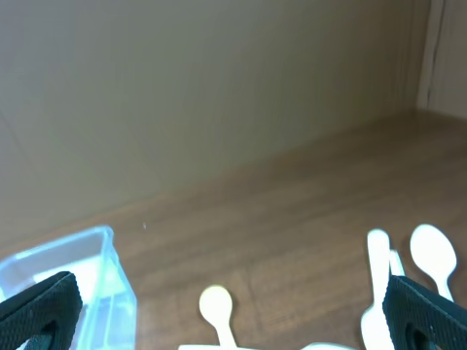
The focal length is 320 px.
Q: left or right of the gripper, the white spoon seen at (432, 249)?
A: Right.
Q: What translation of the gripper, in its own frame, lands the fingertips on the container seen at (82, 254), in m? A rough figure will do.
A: Left by 0.17 metres / down by 0.15 metres / forward by 0.20 metres.
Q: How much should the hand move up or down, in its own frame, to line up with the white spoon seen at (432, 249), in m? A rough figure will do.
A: Down by 0.13 metres.
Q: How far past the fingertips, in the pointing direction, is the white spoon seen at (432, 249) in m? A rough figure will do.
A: 0.19 metres.
